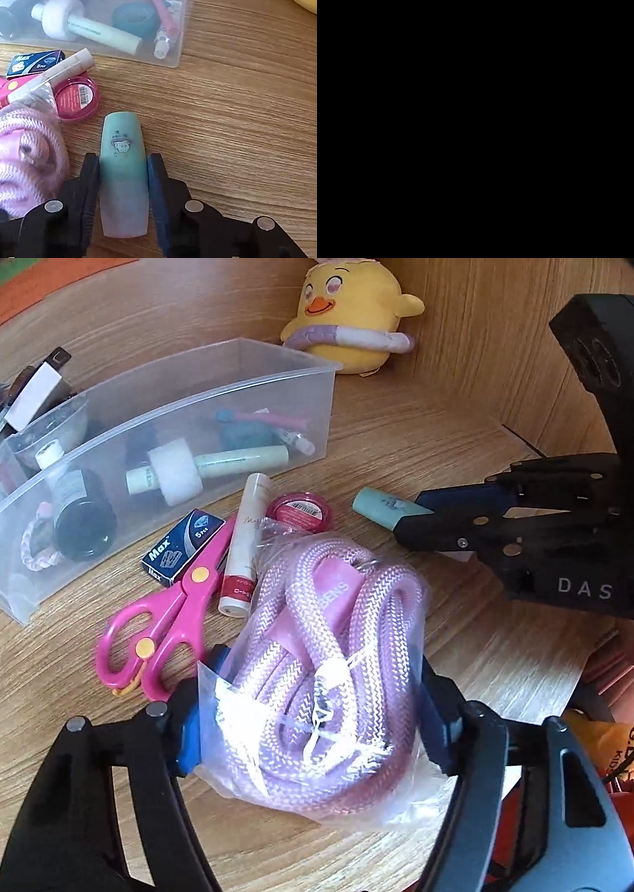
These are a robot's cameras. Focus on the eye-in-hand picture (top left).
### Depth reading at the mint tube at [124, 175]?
11.2 cm.

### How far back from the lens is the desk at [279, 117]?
15.3 cm.

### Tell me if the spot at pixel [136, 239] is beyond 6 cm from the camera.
Yep.

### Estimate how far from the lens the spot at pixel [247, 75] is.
17.5 cm.

